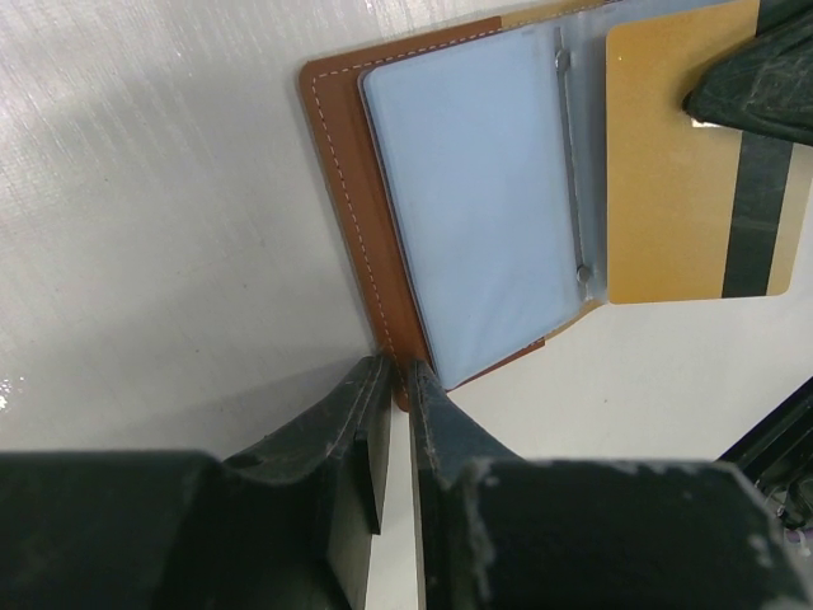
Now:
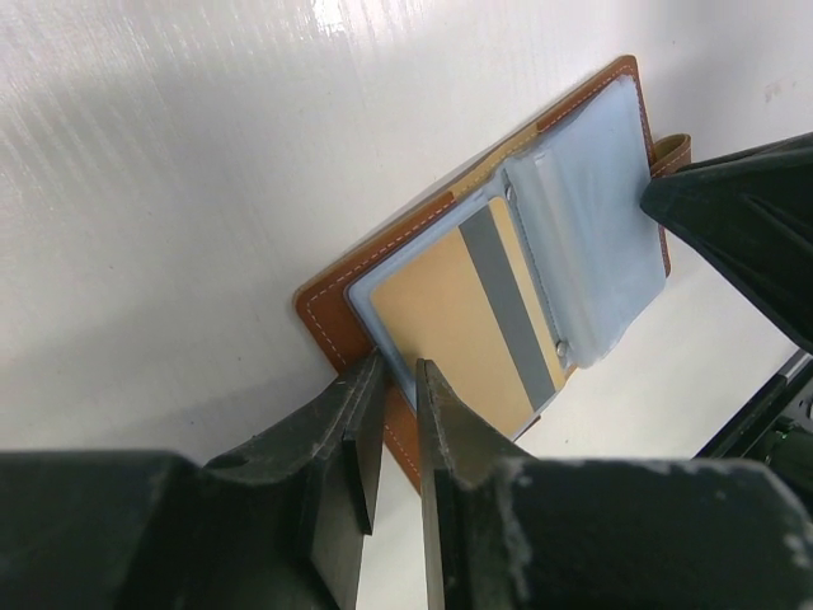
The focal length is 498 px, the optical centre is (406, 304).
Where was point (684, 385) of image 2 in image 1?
[739, 351]
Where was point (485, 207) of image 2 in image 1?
moved
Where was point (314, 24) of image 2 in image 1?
out of view
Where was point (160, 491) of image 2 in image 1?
on the gripper
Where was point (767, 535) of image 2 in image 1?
on the gripper
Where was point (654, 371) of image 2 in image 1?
[705, 333]
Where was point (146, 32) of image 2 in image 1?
out of view
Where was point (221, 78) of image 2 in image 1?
out of view
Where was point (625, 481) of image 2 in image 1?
on the gripper
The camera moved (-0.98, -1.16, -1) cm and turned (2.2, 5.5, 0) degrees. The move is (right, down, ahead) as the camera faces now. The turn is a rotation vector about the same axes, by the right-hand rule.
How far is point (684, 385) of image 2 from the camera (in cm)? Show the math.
In image 1: (739, 351)
Lens distortion: small
With the camera's turn undone = (739, 351) rotated by (-2.2, -5.5, 0) degrees = (675, 367)
Parallax in y = 367 - 385 = -18 px
Pixels from centre = 367 - 304 = 63 px
Depth = (focal length * move down - pixels from centre * move ahead) / parallax = (498 * (-1.16) - 63 * (-1)) / (-18) = (-577.68 - (-63)) / (-18) = -514.68 / (-18) = 28.6 cm
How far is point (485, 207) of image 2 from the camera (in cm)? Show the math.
In image 1: it moved, so can't triangulate
Depth by eye: about 15.2 cm
